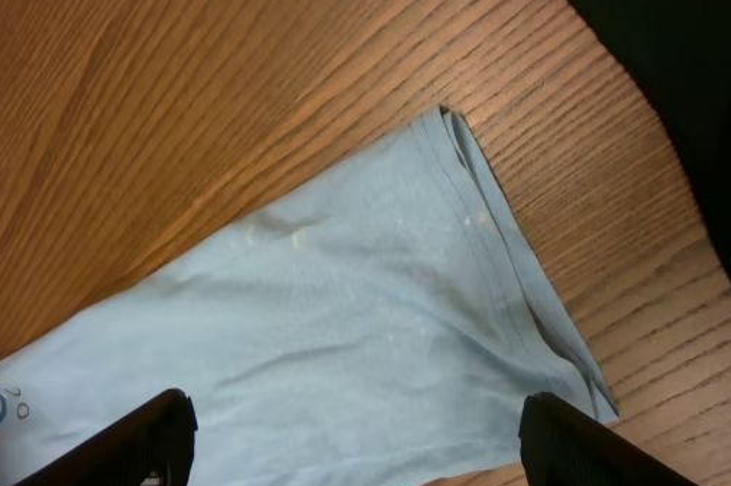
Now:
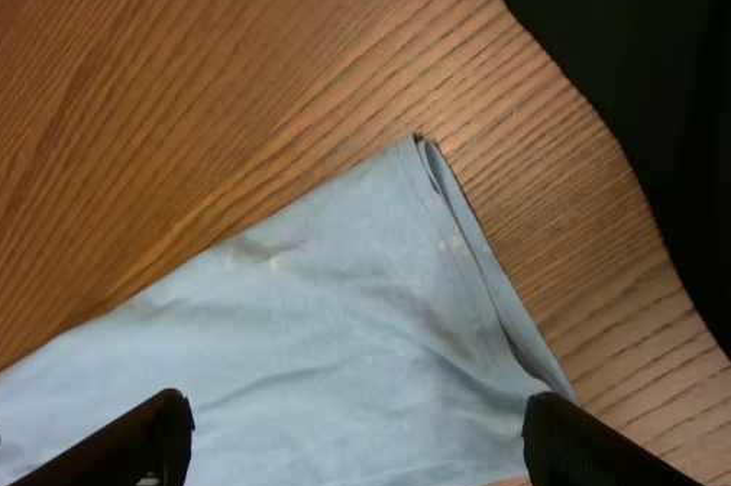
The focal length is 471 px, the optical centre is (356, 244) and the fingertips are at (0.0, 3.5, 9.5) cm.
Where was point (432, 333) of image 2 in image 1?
[456, 311]
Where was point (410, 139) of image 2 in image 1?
[436, 111]
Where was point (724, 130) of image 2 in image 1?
out of view
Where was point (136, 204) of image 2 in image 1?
[157, 180]
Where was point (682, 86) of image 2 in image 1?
[730, 51]
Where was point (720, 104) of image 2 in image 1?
out of view
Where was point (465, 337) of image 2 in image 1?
[489, 316]
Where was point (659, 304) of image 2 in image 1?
[694, 284]
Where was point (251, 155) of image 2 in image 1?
[272, 129]
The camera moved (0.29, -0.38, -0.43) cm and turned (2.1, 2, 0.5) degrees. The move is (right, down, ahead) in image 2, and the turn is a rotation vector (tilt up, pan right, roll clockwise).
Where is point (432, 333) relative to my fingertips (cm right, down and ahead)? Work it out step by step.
In image 1: (456, 311)
Lens distortion: small
Without the rotation = (456, 311) rotated by (-2.1, -2, -0.5) degrees = (440, 327)
Disparity in x = 440 − 432 = 8 px, too small to triangulate
Depth ≈ 24.4 cm
Right of the camera = (x − centre x) × depth / focal length = (432 − 356) × 24.4 / 471 = 3.9 cm
Down from the camera = (y − centre y) × depth / focal length = (333 − 244) × 24.4 / 471 = 4.6 cm
Offset = (right, down, depth) − fingertips = (3.9, 4.6, 24.4) − (0.0, 3.5, 9.5) = (3.9, 1.1, 14.9) cm
If I closed now, would that point be between the fingertips? no
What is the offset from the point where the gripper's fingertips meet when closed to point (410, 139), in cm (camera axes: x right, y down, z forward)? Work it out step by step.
In image 1: (436, 111)
Lens distortion: small
Without the rotation = (436, 111) rotated by (-2.1, -2, -0.5) degrees = (417, 129)
Disparity in y = 129 − 139 = -10 px
Pixels from centre = 129 − 244 = -115 px
Depth = (focal length × move down − pixels from centre × move ahead) / disparity = (471 × (-0.38) − (-115) × (-0.43)) / (-10) = (-178.98 − 49.45) / (-10) = -228.43 / (-10) = 22.8 cm
Right of the camera = (x − centre x) × depth / focal length = (410 − 356) × 22.8 / 471 = 2.6 cm
Down from the camera = (y − centre y) × depth / focal length = (139 − 244) × 22.8 / 471 = -5.1 cm
Offset = (right, down, depth) − fingertips = (2.6, -5.1, 22.8) − (0.0, 3.5, 9.5) = (2.6, -8.6, 13.3) cm
If I closed now, would that point be between the fingertips? no
